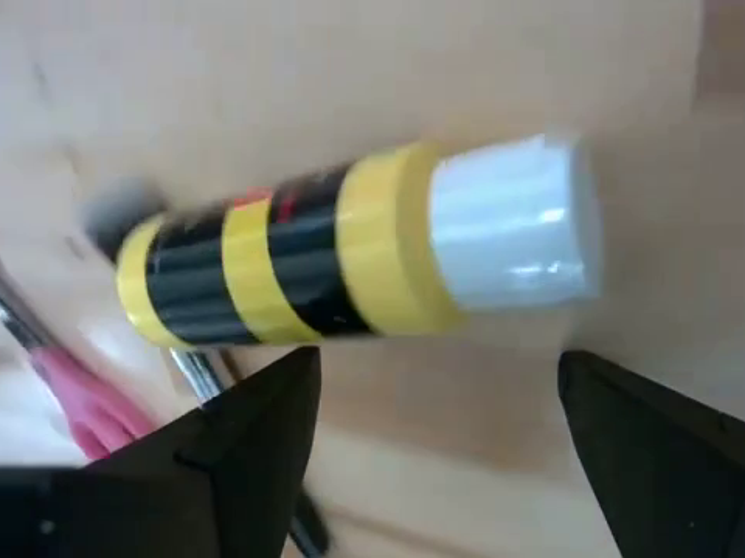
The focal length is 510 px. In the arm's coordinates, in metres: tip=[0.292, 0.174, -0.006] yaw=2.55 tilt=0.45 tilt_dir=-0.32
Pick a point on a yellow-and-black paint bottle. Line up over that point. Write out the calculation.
Yellow-and-black paint bottle: at (351, 250)
Spot straight below the gripper: (458, 347)
Gap right in the image ≈ -0.011 m
Gap up in the image ≈ 0.034 m
Image right, in the arm's axes = (cos(yaw), sin(yaw)) = (cos(2.55), sin(2.55)) = (-0.830, 0.558)
Image up, in the arm's axes = (-sin(yaw), cos(yaw)) = (-0.558, -0.830)
Move = gap right × image right + gap up × image up = -0.011 × (-0.830, 0.558) + 0.034 × (-0.558, -0.830) = (-0.010, -0.034) m
New position = tip + move = (0.292, 0.174) + (-0.010, -0.034) = (0.282, 0.140) m
Length of the move = √((-0.010)² + (-0.034)²) = 0.035 m
Already lined up (within 0.02 m)? 0.035 ≥ 0.02, so no
